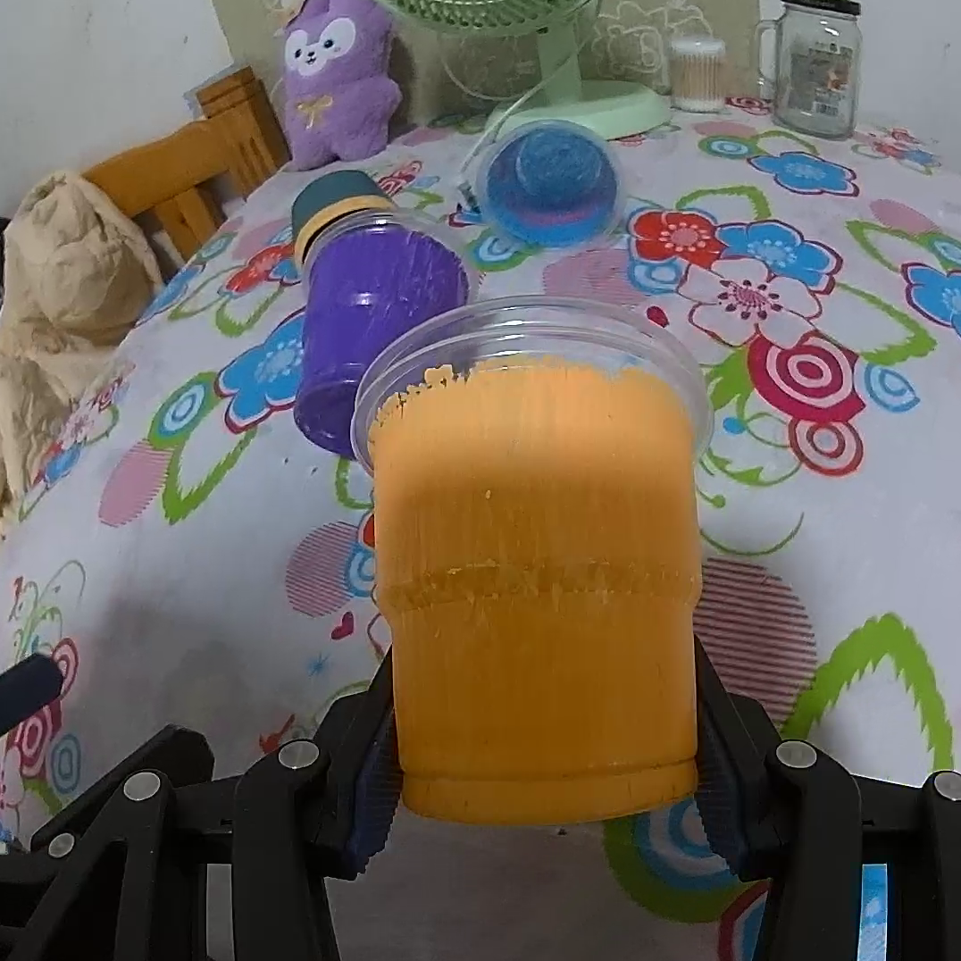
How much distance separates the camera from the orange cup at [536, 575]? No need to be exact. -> 8 cm
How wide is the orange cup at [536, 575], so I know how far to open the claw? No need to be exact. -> 6 cm
